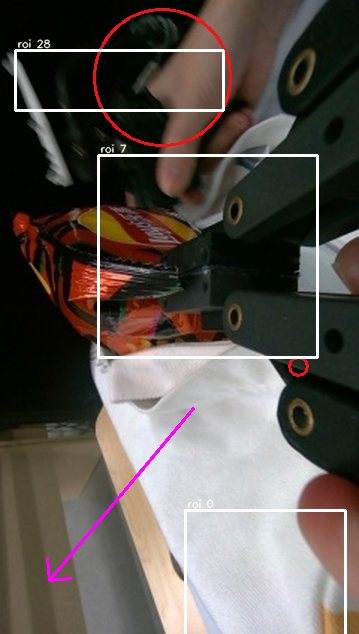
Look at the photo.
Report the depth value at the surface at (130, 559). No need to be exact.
Roughly 1549 mm
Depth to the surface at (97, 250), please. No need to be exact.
Roughly 124 mm
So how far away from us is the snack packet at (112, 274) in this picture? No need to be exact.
Roughly 112 mm
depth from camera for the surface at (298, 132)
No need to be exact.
Roughly 57 mm
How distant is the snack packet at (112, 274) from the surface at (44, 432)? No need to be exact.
Roughly 1765 mm
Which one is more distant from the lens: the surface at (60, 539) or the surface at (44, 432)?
The surface at (44, 432)
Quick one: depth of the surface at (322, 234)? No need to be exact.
Roughly 76 mm
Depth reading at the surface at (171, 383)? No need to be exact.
Roughly 188 mm
